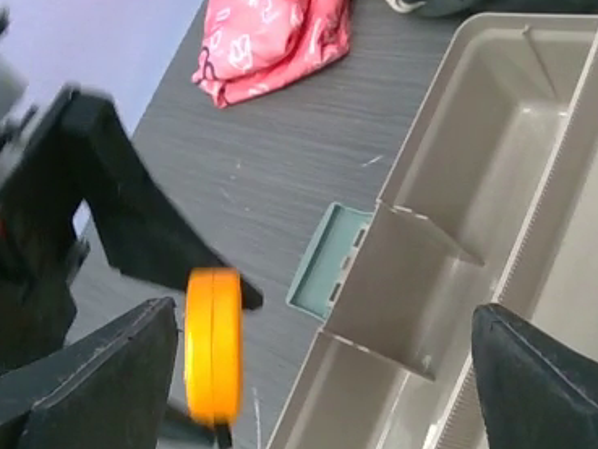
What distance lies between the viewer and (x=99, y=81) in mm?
926

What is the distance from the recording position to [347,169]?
25.30 inches

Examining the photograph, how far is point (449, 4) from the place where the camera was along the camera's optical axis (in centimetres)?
55.8

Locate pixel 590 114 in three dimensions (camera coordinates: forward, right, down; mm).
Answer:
(346, 162, -61)

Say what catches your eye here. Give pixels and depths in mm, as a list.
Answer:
- tape measure (211,342): 239 mm

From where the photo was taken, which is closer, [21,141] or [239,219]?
[21,141]

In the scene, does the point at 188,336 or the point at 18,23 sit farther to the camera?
the point at 18,23

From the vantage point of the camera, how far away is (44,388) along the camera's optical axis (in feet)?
0.301

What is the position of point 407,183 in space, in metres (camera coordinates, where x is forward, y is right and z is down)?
(0.470, 0.081, -0.030)

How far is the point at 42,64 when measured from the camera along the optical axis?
0.866 meters

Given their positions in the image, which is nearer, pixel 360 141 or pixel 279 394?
pixel 279 394

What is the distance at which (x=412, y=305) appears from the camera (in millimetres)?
505

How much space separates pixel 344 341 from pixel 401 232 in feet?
0.311

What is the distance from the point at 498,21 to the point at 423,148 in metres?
0.107

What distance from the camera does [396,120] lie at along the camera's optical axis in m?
0.630

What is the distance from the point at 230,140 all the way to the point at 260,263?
0.601 ft

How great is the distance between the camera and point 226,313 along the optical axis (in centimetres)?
24.5

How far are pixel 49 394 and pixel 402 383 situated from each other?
0.447 m
